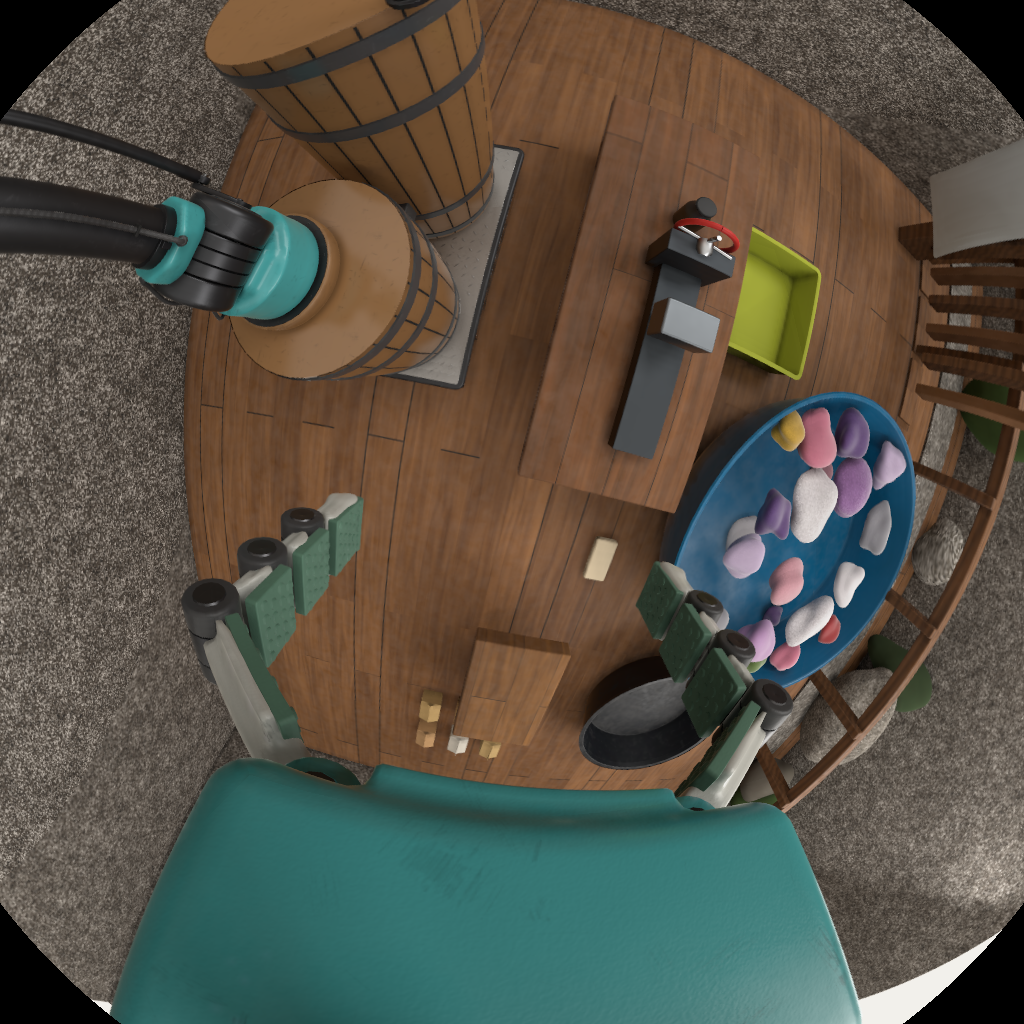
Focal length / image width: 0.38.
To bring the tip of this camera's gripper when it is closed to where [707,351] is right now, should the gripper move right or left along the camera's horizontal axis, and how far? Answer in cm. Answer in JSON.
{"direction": "right", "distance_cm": 44.8}

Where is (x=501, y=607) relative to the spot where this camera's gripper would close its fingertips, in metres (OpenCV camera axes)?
(-0.042, 0.384, 1.448)

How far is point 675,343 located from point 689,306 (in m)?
0.106

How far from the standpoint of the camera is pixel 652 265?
84.3 cm

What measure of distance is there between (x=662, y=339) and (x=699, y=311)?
0.120 metres

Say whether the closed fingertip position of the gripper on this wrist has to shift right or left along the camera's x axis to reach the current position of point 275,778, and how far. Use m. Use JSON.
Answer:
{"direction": "left", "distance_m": 0.025}

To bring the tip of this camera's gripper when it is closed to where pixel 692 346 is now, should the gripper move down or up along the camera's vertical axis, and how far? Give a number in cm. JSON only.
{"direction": "up", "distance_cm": 39.5}

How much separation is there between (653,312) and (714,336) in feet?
0.516

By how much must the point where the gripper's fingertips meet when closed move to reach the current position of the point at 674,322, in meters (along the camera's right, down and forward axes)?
(0.360, -0.435, 0.586)

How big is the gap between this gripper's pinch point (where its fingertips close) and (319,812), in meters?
0.123

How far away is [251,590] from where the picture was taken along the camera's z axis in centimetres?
8.0

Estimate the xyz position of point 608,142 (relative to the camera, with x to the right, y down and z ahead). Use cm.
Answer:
(26.9, -102.8, 70.8)

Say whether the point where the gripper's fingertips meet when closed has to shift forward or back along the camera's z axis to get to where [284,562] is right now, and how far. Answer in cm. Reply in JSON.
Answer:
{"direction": "back", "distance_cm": 5.7}

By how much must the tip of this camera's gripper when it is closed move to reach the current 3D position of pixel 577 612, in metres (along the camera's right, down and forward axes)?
(0.282, 0.413, 1.460)

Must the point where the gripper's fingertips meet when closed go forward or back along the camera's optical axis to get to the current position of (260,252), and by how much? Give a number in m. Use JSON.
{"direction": "forward", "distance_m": 0.189}

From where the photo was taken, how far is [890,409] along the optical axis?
123.6 cm

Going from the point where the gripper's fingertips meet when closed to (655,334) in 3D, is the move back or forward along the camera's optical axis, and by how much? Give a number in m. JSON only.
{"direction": "forward", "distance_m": 0.638}

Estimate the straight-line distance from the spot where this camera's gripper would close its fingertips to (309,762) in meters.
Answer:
0.110

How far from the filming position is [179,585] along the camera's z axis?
141.7 cm

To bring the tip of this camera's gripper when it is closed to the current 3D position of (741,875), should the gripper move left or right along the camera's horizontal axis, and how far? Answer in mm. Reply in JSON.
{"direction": "right", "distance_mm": 30}
